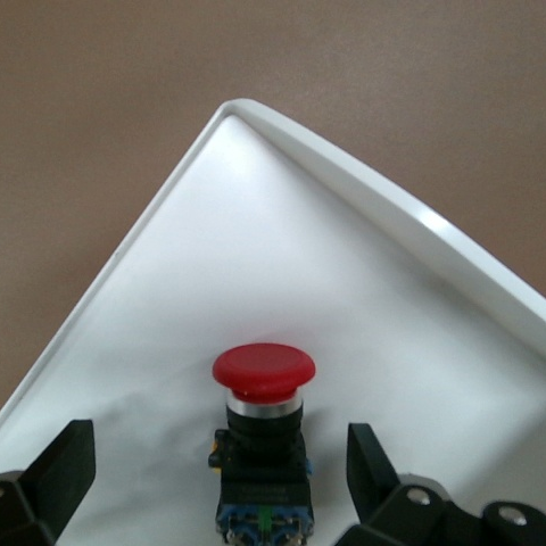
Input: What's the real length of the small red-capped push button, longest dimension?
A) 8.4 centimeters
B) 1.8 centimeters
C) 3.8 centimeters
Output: C
